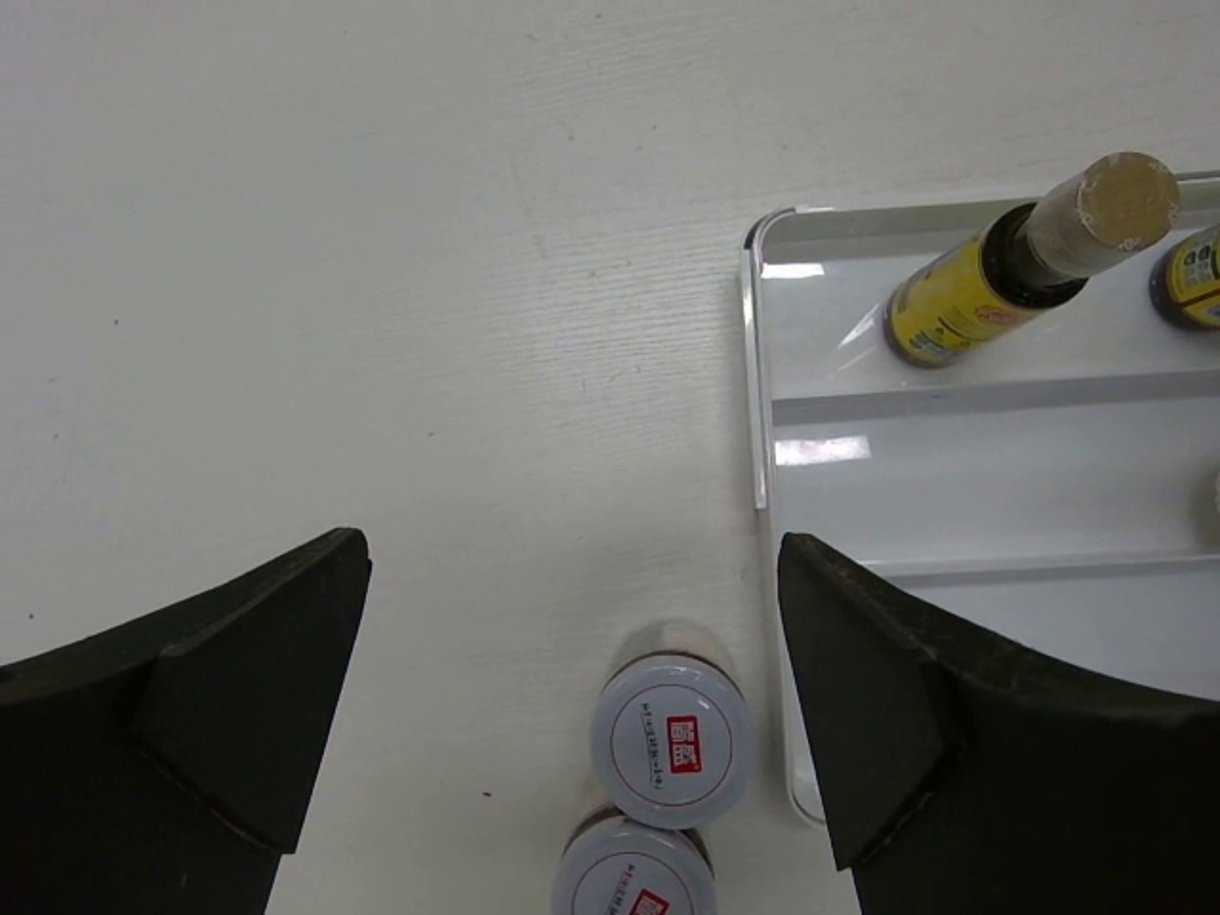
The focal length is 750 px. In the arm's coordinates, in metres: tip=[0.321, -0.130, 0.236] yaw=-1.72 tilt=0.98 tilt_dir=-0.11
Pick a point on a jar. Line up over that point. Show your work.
Jar: pixel (671, 734)
Going straight down, the gripper lands at: (617, 542)
Gap right in the picture ≈ 0.024 m
Gap up in the picture ≈ -0.069 m
Picture right, in the arm's axes = (cos(yaw), sin(yaw)) = (cos(-1.72), sin(-1.72)) = (-0.149, -0.989)
Picture up, in the arm's axes = (-sin(yaw), cos(yaw)) = (0.989, -0.149)
Move = gap right * picture right + gap up * picture up = 0.024 * (-0.149, -0.989) + (-0.069) * (0.989, -0.149) = (-0.072, -0.013) m
Target = tip + move = (0.321, -0.130) + (-0.072, -0.013) = (0.249, -0.143) m
Length of the move = sqrt((-0.072)^2 + (-0.013)^2) = 0.073 m
Already lined up (within 0.02 m)? 0.073 >= 0.02, so no
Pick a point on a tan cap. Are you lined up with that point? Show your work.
Tan cap: pixel (1116, 208)
Going straight down, the gripper lands at: (617, 542)
Gap right in the picture ≈ 0.145 m
Gap up in the picture ≈ 0.093 m
Picture right, in the arm's axes = (cos(yaw), sin(yaw)) = (cos(-1.72), sin(-1.72)) = (-0.149, -0.989)
Picture up, in the arm's axes = (-sin(yaw), cos(yaw)) = (0.989, -0.149)
Move = gap right * picture right + gap up * picture up = 0.145 * (-0.149, -0.989) + 0.093 * (0.989, -0.149) = (0.070, -0.157) m
Target = tip + move = (0.321, -0.130) + (0.070, -0.157) = (0.391, -0.287) m
Length of the move = sqrt(0.070^2 + (-0.157)^2) = 0.172 m
Lined up (within 0.02 m)? 0.172 >= 0.02, so no
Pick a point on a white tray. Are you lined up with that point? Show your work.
White tray: pixel (1026, 485)
Going straight down, the gripper lands at: (617, 542)
Gap right in the picture ≈ 0.193 m
Gap up in the picture ≈ 0.027 m
Picture right, in the arm's axes = (cos(yaw), sin(yaw)) = (cos(-1.72), sin(-1.72)) = (-0.149, -0.989)
Picture up, in the arm's axes = (-sin(yaw), cos(yaw)) = (0.989, -0.149)
Move = gap right * picture right + gap up * picture up = 0.193 * (-0.149, -0.989) + 0.027 * (0.989, -0.149) = (-0.002, -0.195) m
Target = tip + move = (0.321, -0.130) + (-0.002, -0.195) = (0.319, -0.325) m
Length of the move = sqrt((-0.002)^2 + (-0.195)^2) = 0.195 m
Lined up (within 0.02 m)? 0.195 >= 0.02, so no
